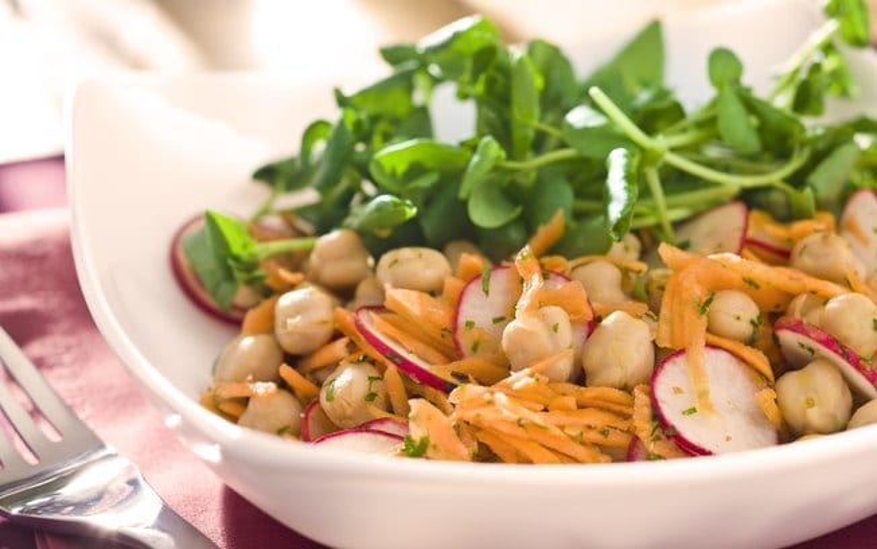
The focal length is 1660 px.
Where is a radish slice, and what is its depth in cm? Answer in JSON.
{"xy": [499, 308], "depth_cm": 26.4}
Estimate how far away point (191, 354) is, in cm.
29.5
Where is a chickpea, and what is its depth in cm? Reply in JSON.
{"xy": [619, 353], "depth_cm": 25.2}
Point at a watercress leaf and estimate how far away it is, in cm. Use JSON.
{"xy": [523, 104], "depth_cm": 30.5}
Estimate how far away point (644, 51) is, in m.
0.360
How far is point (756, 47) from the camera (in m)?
0.381
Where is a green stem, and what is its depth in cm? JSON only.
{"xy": [735, 176], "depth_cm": 30.8}
